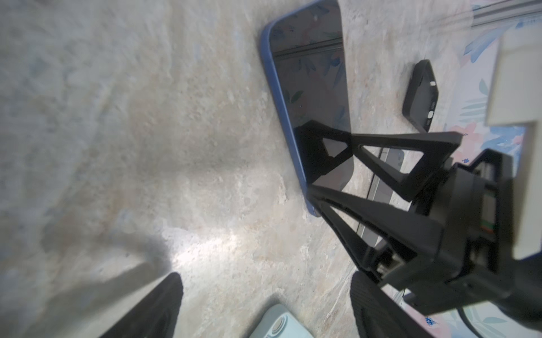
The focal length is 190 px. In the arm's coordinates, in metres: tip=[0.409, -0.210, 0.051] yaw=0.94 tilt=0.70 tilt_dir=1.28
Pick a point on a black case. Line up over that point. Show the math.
Black case: at (421, 93)
Where the gripper would land: (227, 245)
Error right in the picture: about 0.333 m
Error up in the picture: about 0.112 m
Picture right, in the arm's axes = (cos(yaw), sin(yaw)) = (cos(0.94), sin(0.94)) = (0.590, 0.808)
Picture up, in the arm's axes = (-sin(yaw), cos(yaw)) = (-0.808, 0.590)
Move = error right * picture right + error up * picture up = 0.333 * (0.590, 0.808) + 0.112 * (-0.808, 0.590) = (0.106, 0.335) m
Target = tip + move = (0.409, -0.210) + (0.106, 0.335) = (0.515, 0.125) m
Length of the move = sqrt(0.106^2 + 0.335^2) = 0.351 m
Lined up before the move (within 0.02 m)? 0.351 >= 0.02, so no
